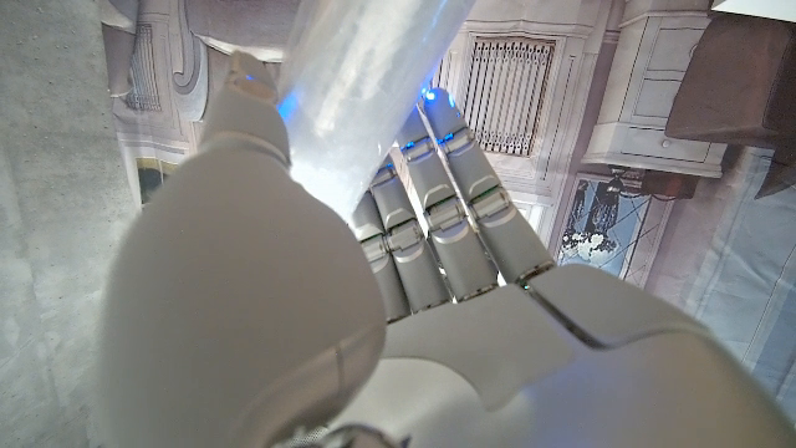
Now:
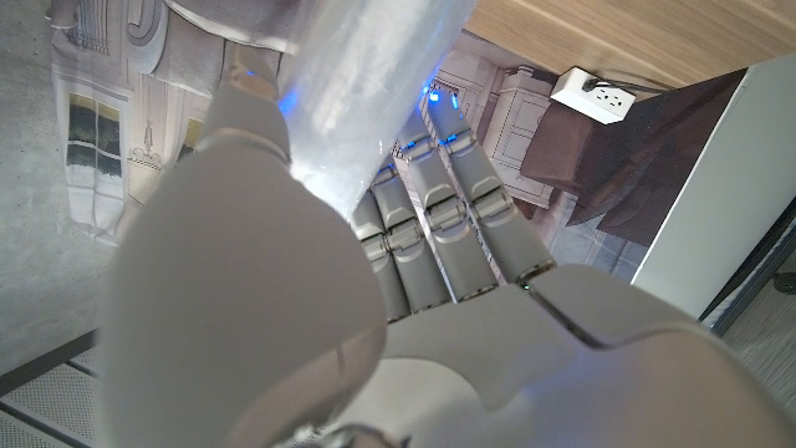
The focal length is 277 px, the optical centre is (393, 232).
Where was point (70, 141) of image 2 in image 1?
[143, 203]
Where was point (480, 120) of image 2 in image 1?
[594, 73]
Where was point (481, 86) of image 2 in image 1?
[591, 26]
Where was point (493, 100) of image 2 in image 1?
[611, 41]
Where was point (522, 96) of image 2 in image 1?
[660, 22]
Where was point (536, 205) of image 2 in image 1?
[699, 176]
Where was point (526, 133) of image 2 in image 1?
[671, 75]
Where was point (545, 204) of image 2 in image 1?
[714, 172]
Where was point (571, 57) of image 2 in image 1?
out of view
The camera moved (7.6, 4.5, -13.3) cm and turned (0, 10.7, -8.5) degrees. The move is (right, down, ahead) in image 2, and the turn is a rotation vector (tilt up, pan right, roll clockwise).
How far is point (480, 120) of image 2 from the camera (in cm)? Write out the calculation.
Same point in image 1: (594, 73)
Lens distortion: small, but non-square pixels can throw off triangulation
Depth by eye ≈ 68.4 cm
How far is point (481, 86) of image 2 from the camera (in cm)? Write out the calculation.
Same point in image 1: (591, 26)
Lens distortion: small, but non-square pixels can throw off triangulation
Depth by eye ≈ 66.8 cm
